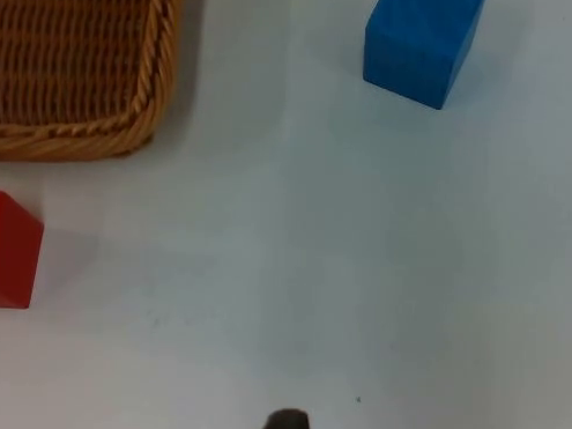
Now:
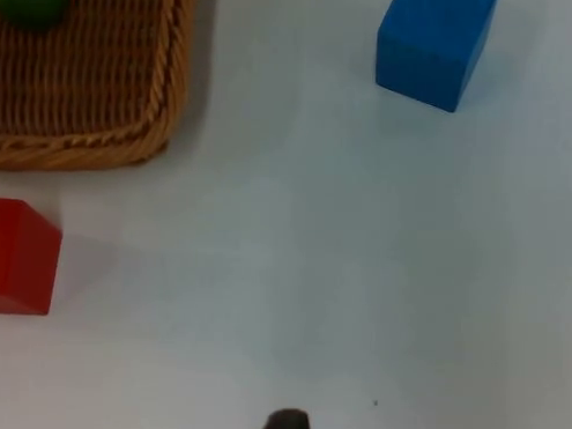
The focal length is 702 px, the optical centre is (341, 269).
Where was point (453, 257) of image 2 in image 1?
[438, 254]
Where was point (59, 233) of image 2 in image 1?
[41, 225]
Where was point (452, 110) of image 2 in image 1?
[439, 107]
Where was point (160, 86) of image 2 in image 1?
[147, 76]
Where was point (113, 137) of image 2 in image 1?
[99, 127]
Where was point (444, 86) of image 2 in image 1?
[431, 83]
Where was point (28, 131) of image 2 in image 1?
[11, 120]
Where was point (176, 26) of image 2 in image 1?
[164, 17]
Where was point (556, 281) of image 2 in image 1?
[540, 279]
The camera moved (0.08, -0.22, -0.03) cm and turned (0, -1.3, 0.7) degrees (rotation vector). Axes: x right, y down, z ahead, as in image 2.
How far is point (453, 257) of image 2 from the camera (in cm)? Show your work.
Same point in image 1: (438, 254)
Lens distortion: small
With the camera's turn undone = (438, 254) rotated by (0, 1.3, -0.7) degrees = (454, 253)
Parallax in y = 253 - 257 = -4 px, too small to triangulate
Estimated depth ≈ 37.9 cm
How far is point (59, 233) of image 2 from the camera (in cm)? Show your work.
Same point in image 1: (41, 225)
Lens distortion: small
With the camera's turn undone = (41, 225) rotated by (0, 1.3, -0.7) degrees = (59, 229)
Parallax in y = 229 - 233 = -4 px, too small to triangulate
Estimated depth ≈ 38.4 cm
